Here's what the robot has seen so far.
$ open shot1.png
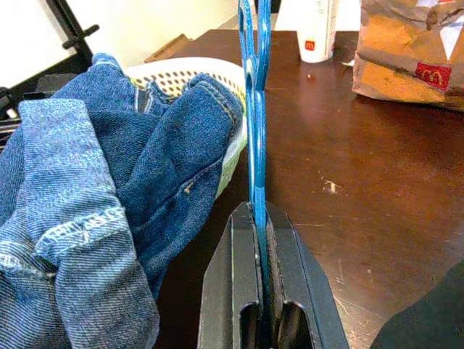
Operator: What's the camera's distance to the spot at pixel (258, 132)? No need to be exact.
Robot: 4 inches.
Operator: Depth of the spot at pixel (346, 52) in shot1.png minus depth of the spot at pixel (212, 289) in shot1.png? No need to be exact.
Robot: 18 inches.
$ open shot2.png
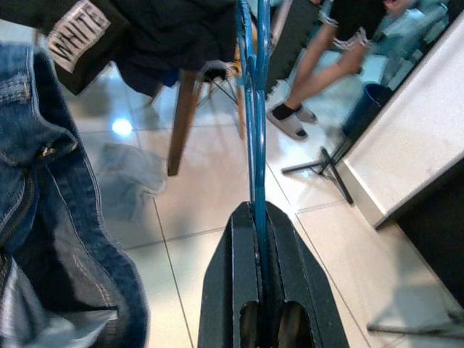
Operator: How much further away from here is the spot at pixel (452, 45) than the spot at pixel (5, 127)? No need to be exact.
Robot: 29 inches.
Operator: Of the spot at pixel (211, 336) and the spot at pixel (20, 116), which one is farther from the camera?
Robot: The spot at pixel (20, 116).
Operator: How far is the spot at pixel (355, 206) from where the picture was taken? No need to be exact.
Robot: 52 inches.
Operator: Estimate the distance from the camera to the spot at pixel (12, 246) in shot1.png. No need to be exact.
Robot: 5 inches.
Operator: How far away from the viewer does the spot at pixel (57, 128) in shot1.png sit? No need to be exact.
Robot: 7 inches.
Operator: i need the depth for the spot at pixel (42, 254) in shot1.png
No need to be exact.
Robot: 5 inches.
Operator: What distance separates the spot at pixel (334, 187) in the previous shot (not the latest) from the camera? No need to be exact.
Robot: 12 inches.
